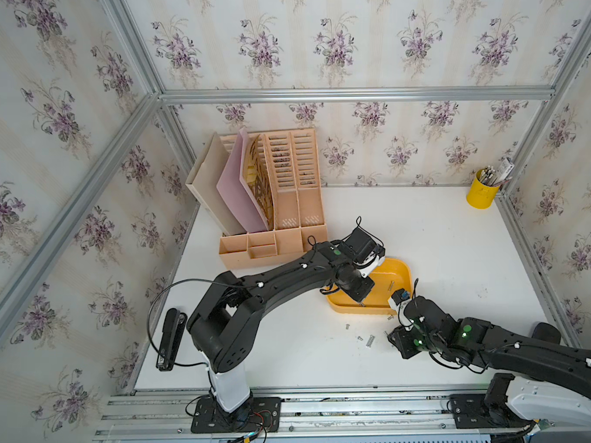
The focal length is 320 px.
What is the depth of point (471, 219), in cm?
116.3
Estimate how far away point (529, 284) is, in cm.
97.3
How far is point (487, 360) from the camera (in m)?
0.56
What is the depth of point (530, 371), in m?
0.52
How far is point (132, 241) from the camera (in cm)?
88.0
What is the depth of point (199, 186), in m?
0.83
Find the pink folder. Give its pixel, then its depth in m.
(241, 205), 0.951 m
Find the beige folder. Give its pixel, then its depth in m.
(204, 178), 0.848 m
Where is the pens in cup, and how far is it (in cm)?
(497, 177), 109.2 cm
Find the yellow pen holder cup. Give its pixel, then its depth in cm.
(481, 194), 111.5 cm
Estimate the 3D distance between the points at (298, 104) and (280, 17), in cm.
25.3
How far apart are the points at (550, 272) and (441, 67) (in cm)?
73.8
